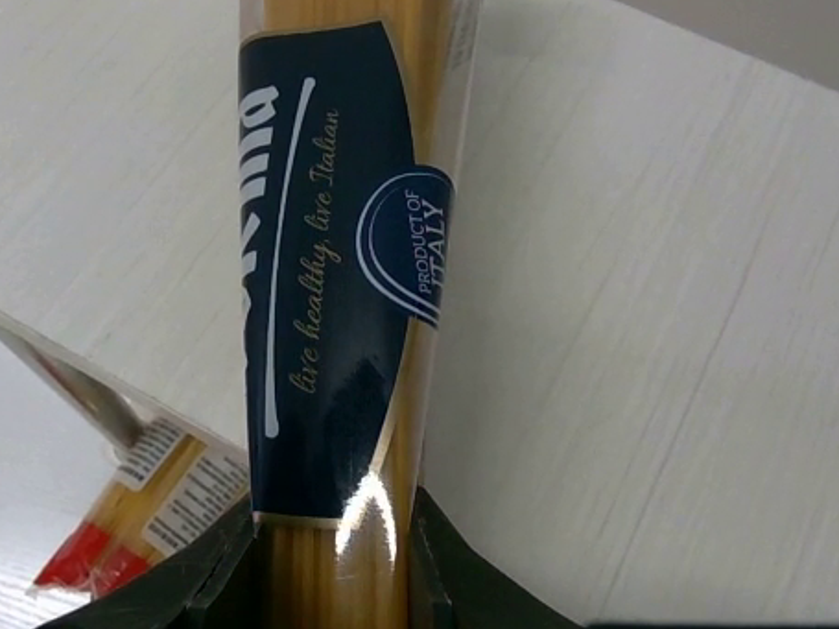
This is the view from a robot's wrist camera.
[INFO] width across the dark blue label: 3.6 centimetres
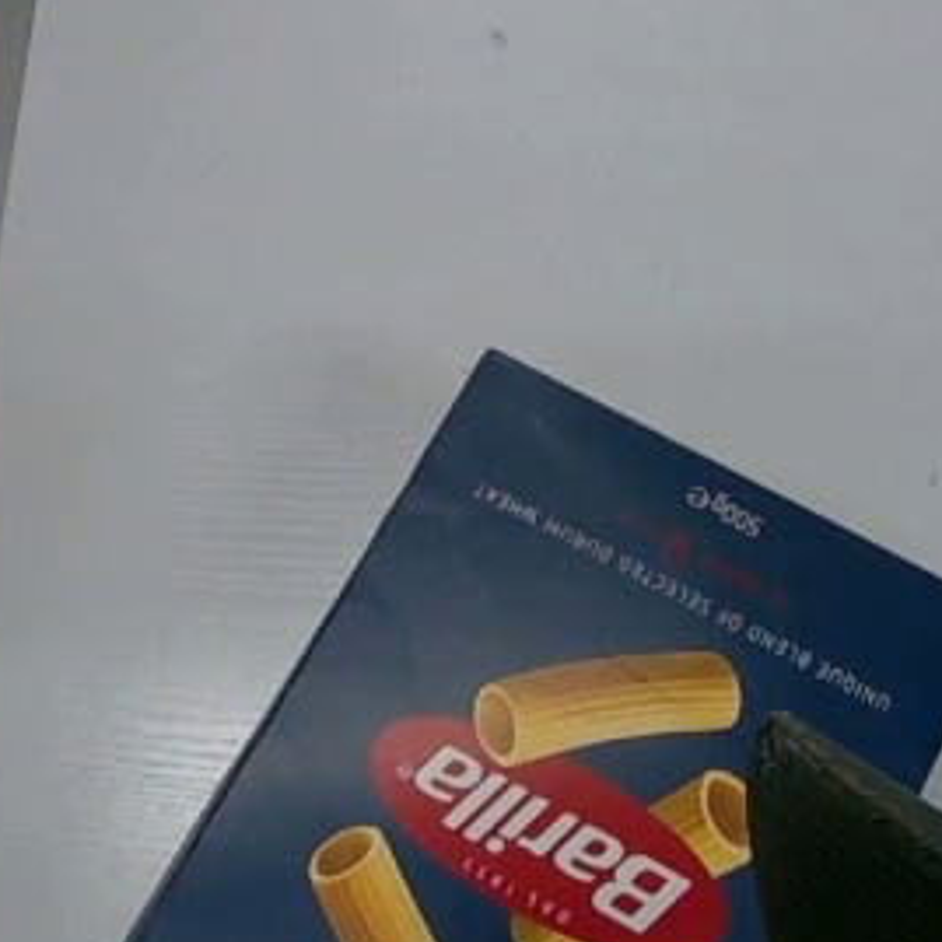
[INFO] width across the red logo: 3.5 centimetres
